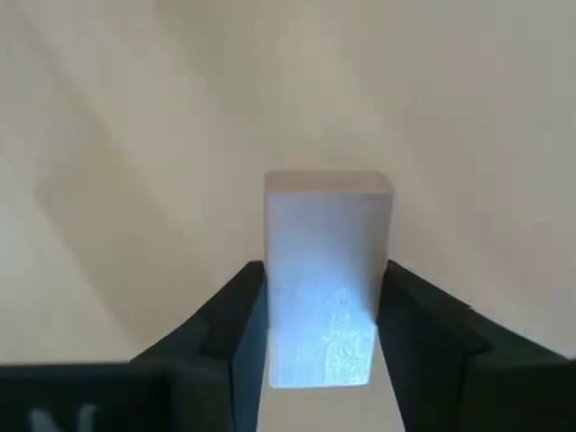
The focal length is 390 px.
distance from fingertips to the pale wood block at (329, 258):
1.7 cm
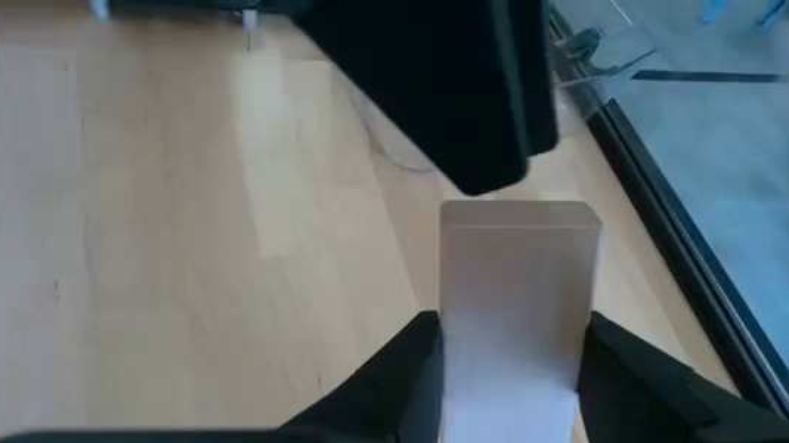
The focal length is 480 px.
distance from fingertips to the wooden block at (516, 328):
1.3 cm
